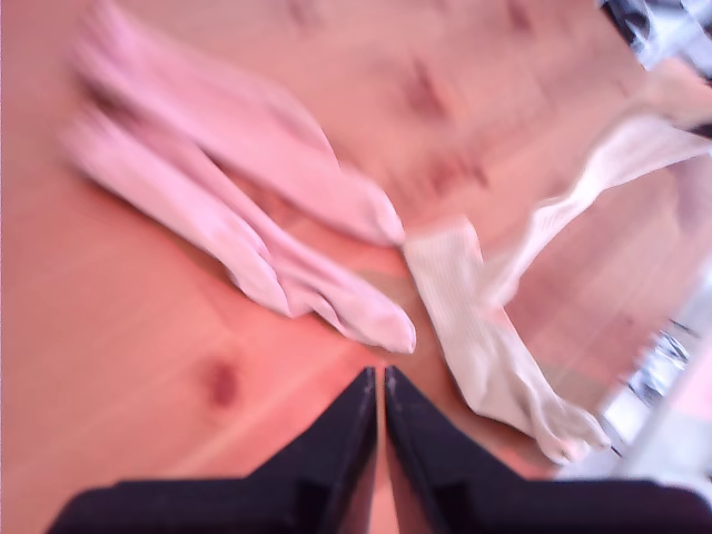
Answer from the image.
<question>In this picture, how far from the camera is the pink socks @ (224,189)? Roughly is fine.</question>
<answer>40 centimeters</answer>
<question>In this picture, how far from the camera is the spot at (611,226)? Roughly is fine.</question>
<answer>53 centimeters</answer>
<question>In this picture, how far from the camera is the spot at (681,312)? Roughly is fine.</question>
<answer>50 centimeters</answer>
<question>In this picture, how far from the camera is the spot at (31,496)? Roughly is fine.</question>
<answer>29 centimeters</answer>
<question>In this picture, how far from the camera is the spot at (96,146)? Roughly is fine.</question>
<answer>40 centimeters</answer>
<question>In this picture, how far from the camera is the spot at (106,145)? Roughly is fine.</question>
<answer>40 centimeters</answer>
